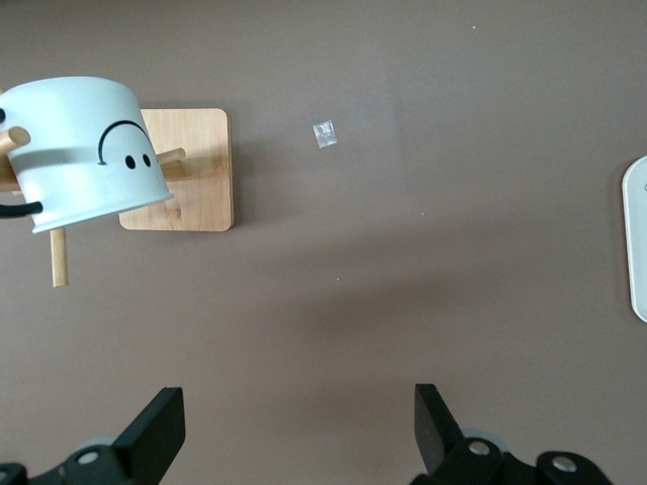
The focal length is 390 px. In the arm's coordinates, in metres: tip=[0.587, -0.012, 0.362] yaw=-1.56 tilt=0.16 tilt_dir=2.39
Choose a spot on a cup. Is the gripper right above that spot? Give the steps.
Cup: pixel (88, 166)
Going straight down, the gripper lands at: (349, 236)
Error right in the image ≈ -0.151 m
Error up in the image ≈ 0.097 m
Image right, in the arm's axes = (cos(yaw), sin(yaw)) = (cos(-1.56), sin(-1.56)) = (0.011, -1.000)
Image up, in the arm's axes = (-sin(yaw), cos(yaw)) = (1.000, 0.011)
Move = error right × image right + error up × image up = -0.151 × (0.011, -1.000) + 0.097 × (1.000, 0.011) = (0.095, 0.152) m
Target = tip + move = (0.587, -0.012) + (0.095, 0.152) = (0.682, 0.140) m
Distance to move = √(0.095² + 0.152²) = 0.179 m
Lined up (within 0.02 m)? 0.179 ≥ 0.02, so no
